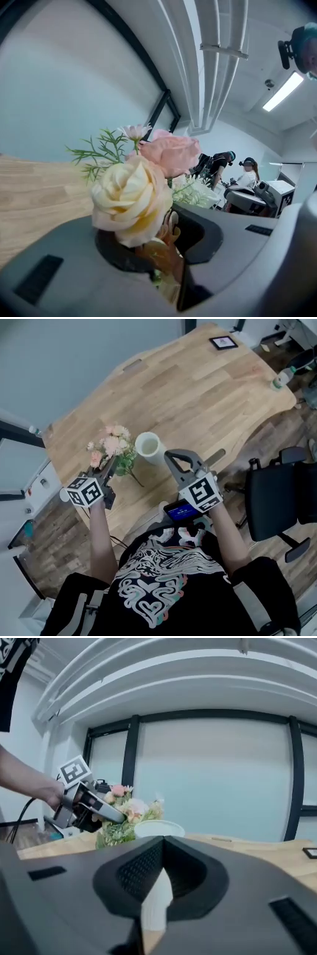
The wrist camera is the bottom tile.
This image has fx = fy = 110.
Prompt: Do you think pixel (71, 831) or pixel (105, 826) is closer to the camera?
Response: Pixel (105, 826)

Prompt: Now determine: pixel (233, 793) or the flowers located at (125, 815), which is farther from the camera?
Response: Pixel (233, 793)

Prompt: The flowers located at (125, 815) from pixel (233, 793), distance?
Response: 985 mm

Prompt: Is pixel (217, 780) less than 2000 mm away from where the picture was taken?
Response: Yes

